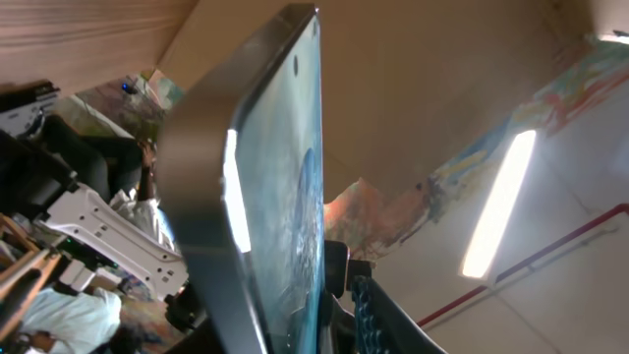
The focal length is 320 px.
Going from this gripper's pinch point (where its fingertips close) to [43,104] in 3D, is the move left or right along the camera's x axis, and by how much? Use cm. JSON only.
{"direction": "left", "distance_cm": 43.1}

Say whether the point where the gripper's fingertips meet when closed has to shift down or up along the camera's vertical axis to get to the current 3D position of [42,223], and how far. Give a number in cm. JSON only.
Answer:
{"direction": "down", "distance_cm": 2.4}

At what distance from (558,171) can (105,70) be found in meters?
2.623

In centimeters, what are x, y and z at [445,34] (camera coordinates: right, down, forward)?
(30.8, -33.8, 74.6)

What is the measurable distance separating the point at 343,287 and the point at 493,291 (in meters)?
2.461

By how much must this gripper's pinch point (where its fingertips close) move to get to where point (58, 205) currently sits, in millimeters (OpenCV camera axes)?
(-327, 1, 308)

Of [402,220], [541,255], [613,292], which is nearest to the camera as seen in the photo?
[613,292]

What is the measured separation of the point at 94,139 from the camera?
5.518 feet

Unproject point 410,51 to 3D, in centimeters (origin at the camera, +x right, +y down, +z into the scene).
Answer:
(23.2, -30.8, 77.2)

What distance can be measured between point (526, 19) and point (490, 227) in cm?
143.9

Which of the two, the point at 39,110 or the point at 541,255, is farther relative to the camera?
the point at 541,255

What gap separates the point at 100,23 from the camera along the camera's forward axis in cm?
51.2

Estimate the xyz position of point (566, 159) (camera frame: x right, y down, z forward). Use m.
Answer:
(1.733, -0.126, 2.170)

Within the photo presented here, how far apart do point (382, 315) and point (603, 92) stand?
2.833 m

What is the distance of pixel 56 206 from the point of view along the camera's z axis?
402mm

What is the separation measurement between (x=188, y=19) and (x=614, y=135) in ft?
8.422

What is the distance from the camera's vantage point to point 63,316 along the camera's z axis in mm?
1883

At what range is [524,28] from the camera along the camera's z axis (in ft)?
2.355

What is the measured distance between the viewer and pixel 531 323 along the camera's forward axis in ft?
6.838

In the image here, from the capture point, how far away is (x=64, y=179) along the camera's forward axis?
40.9cm

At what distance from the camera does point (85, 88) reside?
621 millimetres

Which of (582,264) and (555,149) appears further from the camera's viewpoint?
(555,149)

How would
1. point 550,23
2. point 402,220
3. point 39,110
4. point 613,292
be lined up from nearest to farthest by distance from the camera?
point 39,110, point 550,23, point 613,292, point 402,220

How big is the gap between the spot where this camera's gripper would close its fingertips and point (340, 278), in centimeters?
15.9

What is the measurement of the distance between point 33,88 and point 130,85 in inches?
71.78

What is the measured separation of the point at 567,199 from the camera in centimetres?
212.3
